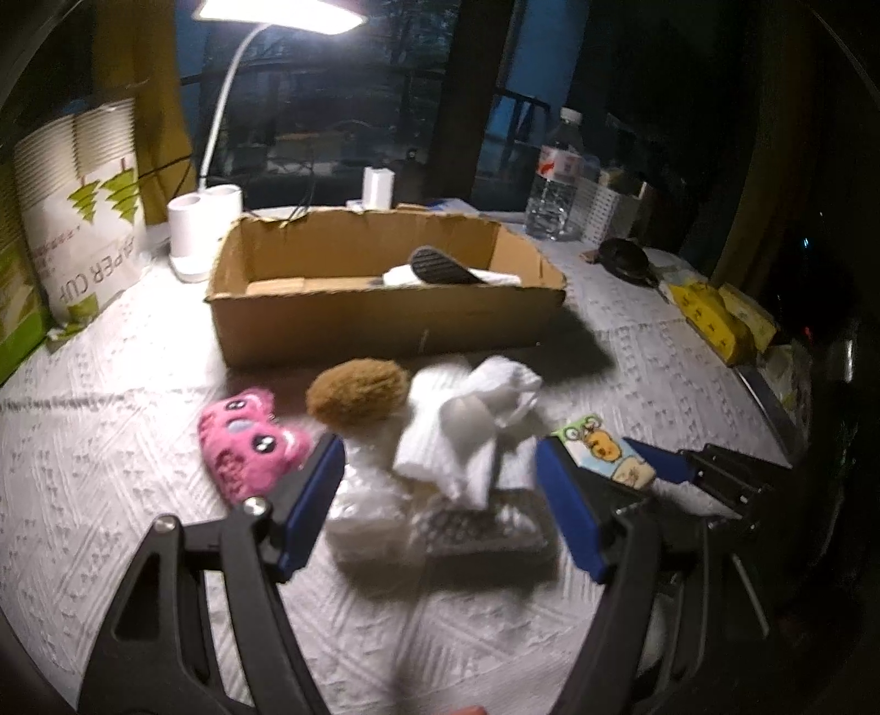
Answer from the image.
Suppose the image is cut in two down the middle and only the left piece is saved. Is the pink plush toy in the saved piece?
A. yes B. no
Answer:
A.
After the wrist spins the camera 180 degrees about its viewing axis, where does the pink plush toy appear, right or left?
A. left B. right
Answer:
B.
